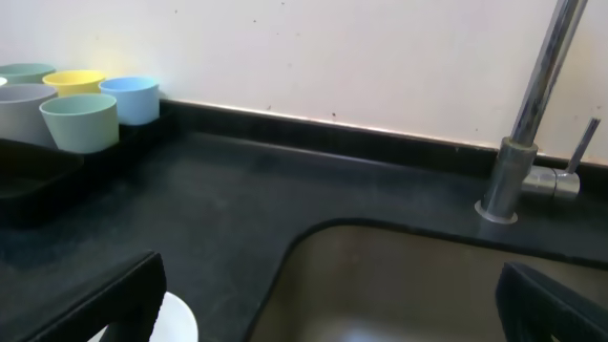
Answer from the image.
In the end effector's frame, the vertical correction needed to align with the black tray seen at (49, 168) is 12.3 cm down.
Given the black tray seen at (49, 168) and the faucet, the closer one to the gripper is the faucet.
